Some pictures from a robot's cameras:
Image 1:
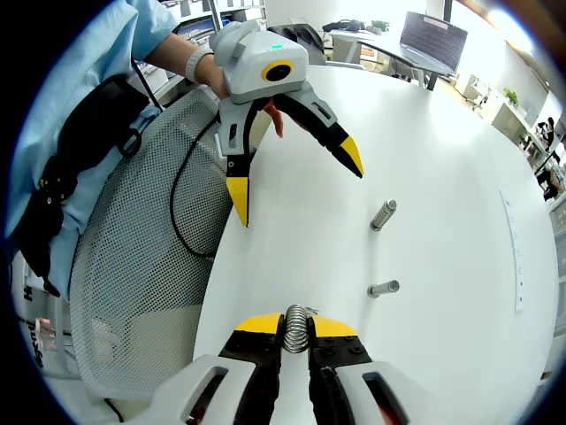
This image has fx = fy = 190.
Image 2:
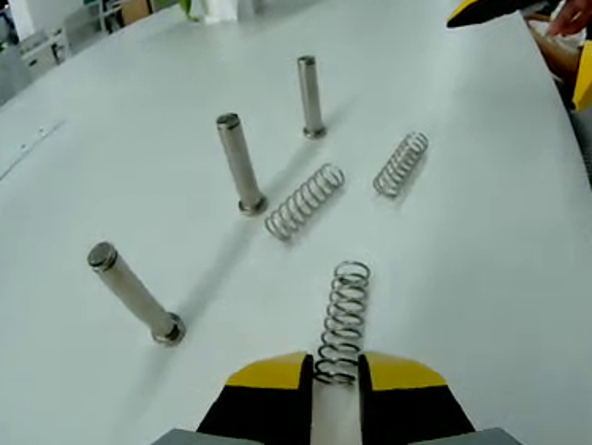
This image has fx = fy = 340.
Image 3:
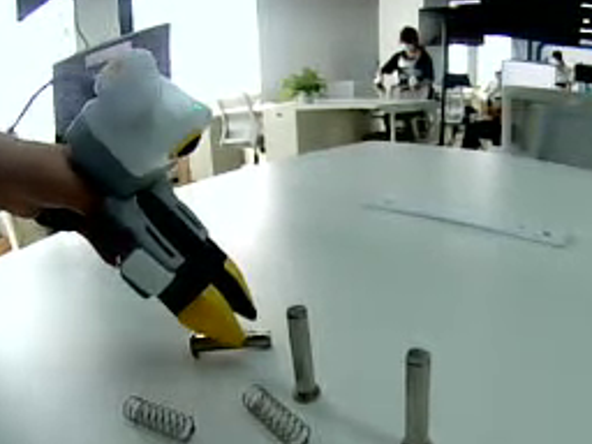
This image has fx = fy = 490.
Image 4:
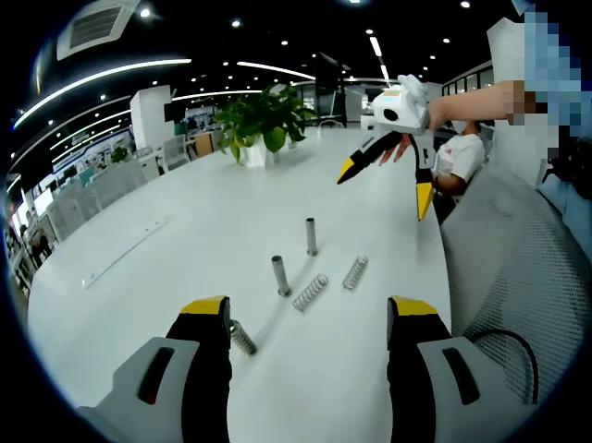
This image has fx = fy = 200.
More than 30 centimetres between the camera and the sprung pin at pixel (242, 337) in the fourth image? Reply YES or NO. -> NO
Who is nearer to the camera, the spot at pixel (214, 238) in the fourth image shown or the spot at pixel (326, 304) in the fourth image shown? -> Closer: the spot at pixel (326, 304) in the fourth image shown
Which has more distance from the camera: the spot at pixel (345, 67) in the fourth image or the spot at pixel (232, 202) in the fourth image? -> It's the spot at pixel (345, 67) in the fourth image.
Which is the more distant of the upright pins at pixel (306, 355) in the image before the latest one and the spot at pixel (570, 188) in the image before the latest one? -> The farther one is the spot at pixel (570, 188) in the image before the latest one.
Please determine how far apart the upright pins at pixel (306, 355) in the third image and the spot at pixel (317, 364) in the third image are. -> Straight line: 5.0 centimetres.
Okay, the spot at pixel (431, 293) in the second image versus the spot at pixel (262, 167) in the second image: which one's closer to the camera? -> That's the spot at pixel (431, 293) in the second image.
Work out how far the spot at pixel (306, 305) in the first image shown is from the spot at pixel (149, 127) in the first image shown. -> Close to 30.0 centimetres.
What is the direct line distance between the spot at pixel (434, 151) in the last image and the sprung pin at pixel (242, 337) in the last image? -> Around 31.0 centimetres, point to point.
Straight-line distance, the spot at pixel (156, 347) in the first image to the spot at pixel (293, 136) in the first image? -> It comes to 38.8 centimetres.
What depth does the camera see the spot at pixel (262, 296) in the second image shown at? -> The depth is 15.0 centimetres.
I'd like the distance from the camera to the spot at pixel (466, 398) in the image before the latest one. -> The depth is 26.1 centimetres.
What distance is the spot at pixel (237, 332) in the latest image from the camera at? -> I'd say 13.0 centimetres.
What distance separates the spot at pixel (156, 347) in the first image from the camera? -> Approximately 14.9 centimetres.
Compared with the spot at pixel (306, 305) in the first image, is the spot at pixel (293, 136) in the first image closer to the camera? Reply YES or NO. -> NO
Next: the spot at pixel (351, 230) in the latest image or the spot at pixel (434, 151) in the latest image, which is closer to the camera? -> The spot at pixel (434, 151) in the latest image is in front.
